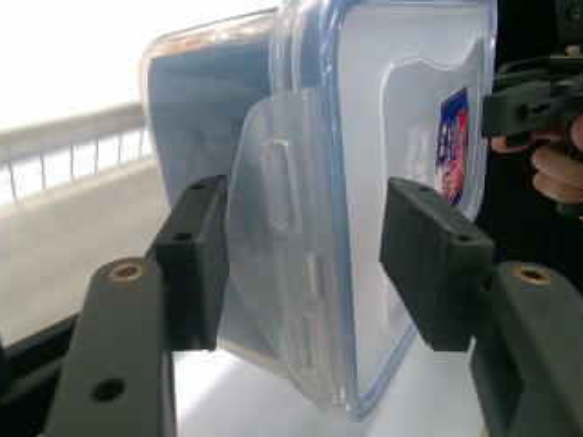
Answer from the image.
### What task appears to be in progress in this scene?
Handling a lidded plastic container.

### i need the depth for the spot at pixel (343, 144)
(Unit: m) Leave out the unit.
0.115

### Next, the distance between the spot at pixel (325, 166) and the container at (368, 137). (Unit: m) Leave out the unit.
0.036

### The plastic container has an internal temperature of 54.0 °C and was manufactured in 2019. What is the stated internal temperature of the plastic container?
54.0 °C

### I need to know: is the container at (368, 137) over 0.32 meters from the camera?
no

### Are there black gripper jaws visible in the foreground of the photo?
Yes, there are.

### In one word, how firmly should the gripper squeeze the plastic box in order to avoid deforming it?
Gently

